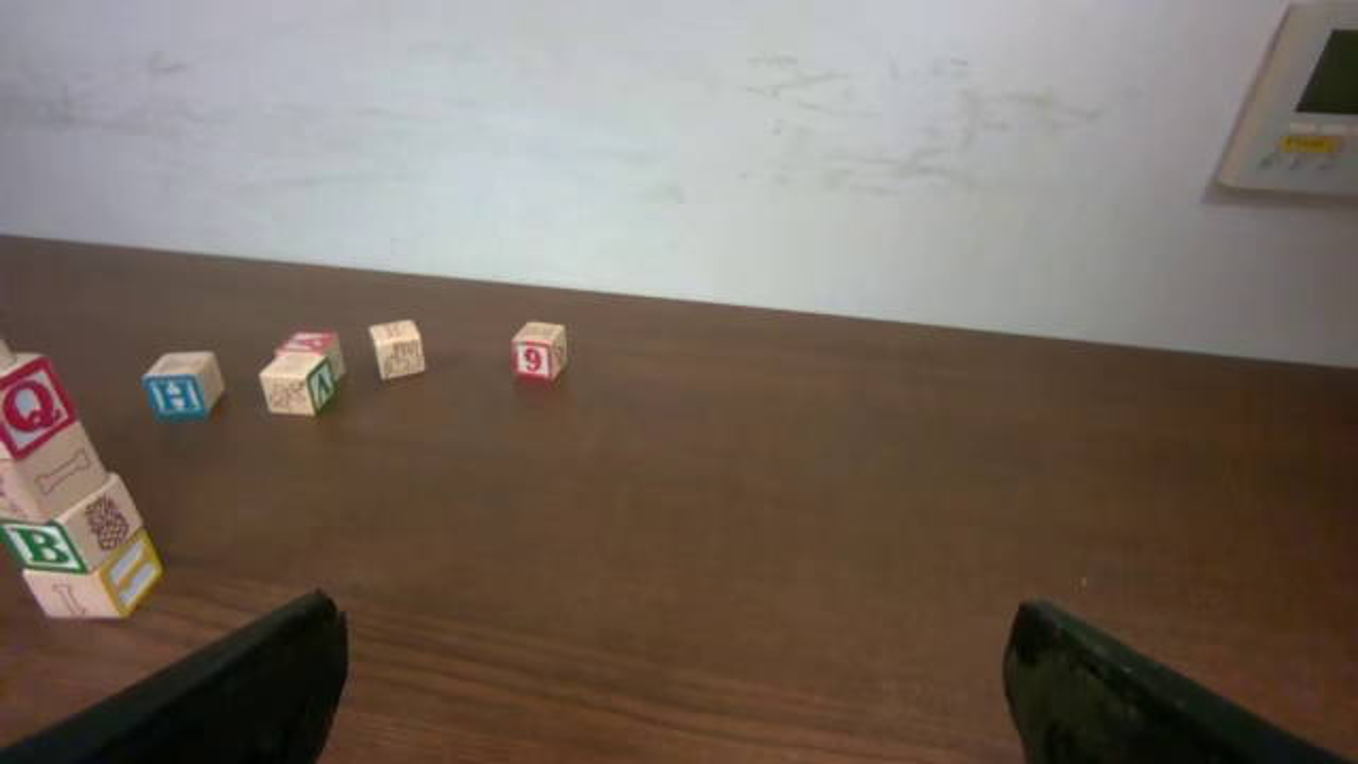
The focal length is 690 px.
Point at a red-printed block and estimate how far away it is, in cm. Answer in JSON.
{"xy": [540, 349], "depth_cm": 48.7}
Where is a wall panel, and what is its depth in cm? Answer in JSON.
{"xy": [1297, 96], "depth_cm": 48.0}
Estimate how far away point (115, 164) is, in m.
0.65
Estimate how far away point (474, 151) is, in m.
0.59
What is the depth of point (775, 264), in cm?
60.6
